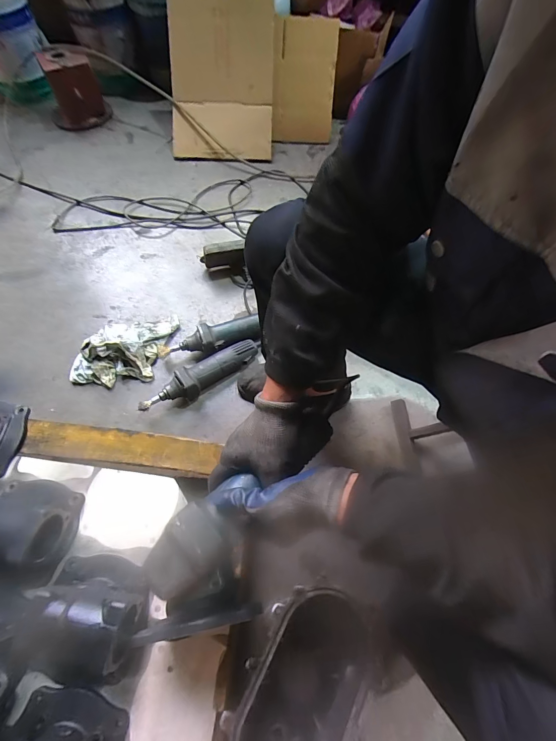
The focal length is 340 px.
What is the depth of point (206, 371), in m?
0.762
